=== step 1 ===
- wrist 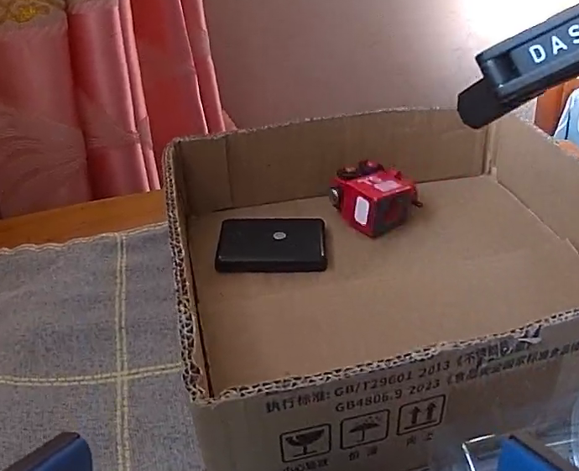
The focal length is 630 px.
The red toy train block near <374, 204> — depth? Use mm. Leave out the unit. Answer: 397
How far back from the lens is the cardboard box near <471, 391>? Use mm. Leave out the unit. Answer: 240
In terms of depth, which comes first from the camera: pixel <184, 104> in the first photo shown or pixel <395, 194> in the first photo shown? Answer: pixel <395, 194> in the first photo shown
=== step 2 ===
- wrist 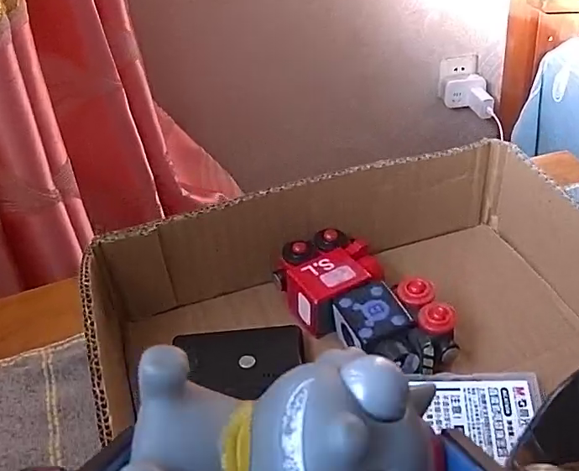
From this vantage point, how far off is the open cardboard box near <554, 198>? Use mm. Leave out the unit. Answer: 326
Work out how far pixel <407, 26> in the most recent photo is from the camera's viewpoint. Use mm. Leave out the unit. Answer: 1111
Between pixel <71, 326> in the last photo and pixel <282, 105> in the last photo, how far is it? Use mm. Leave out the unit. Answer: 814
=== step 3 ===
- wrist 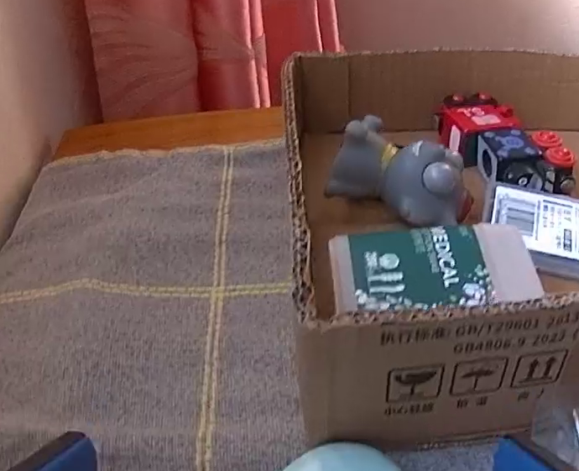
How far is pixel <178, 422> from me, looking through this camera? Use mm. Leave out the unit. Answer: 257
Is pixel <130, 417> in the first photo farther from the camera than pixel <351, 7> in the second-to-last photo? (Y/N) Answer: N
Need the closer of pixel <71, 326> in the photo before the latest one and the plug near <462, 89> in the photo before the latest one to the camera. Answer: pixel <71, 326> in the photo before the latest one
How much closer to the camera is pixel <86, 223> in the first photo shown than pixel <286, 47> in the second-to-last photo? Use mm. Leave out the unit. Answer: 589
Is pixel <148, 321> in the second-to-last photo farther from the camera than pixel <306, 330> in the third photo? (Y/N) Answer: Y
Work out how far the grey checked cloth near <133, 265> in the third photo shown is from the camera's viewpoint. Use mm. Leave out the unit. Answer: 336
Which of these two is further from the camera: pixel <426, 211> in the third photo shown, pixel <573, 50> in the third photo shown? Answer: pixel <573, 50> in the third photo shown
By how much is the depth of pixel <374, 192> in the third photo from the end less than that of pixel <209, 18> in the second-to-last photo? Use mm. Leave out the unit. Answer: 579
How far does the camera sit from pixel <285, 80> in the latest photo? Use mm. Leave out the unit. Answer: 360
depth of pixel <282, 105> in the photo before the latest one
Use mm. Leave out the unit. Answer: 1115
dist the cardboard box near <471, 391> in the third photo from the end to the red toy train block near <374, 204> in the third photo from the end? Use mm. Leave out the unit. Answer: 179
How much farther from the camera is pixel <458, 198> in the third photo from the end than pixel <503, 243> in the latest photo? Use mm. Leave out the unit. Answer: 205
